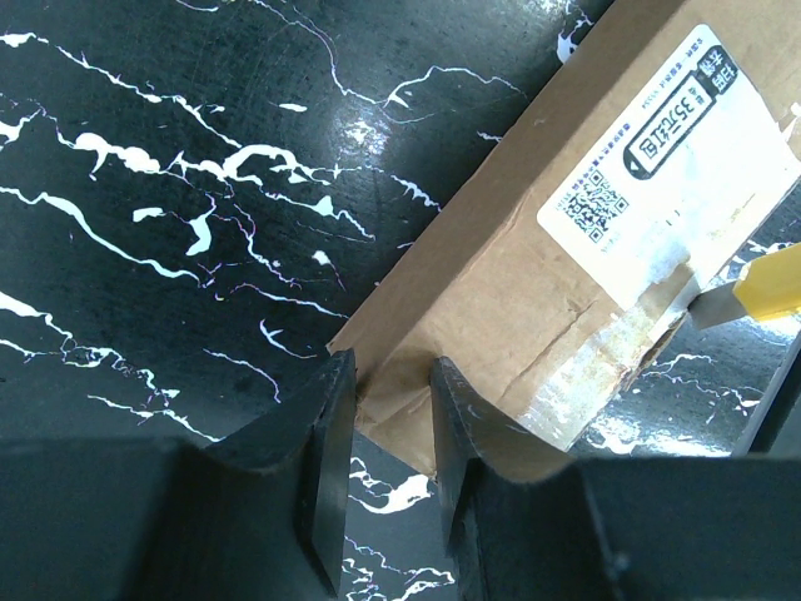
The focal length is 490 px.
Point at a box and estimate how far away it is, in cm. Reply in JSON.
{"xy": [526, 277], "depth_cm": 14.6}
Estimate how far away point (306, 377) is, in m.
0.213
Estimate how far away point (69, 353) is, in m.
0.190
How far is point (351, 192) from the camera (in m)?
0.200
